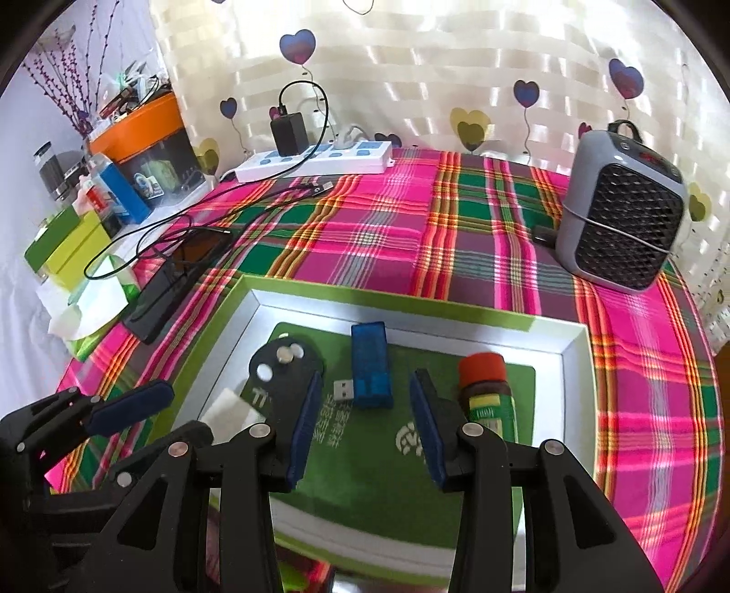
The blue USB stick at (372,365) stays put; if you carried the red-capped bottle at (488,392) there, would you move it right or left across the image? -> left
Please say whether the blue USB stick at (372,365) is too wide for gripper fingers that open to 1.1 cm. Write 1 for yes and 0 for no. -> 1
